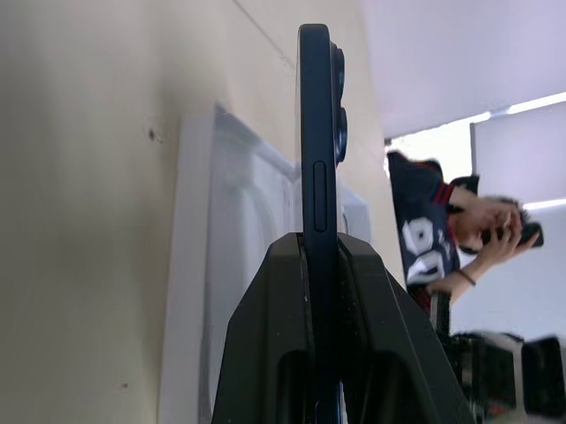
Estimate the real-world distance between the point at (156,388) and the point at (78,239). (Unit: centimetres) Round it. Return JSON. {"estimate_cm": 6}
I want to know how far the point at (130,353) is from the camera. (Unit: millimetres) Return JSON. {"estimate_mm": 116}
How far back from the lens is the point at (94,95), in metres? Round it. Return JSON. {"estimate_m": 0.12}
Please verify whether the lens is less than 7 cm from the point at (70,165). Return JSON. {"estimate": false}
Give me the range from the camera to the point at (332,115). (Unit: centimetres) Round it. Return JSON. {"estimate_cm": 9}
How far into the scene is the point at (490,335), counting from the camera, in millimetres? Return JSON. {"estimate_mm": 249}
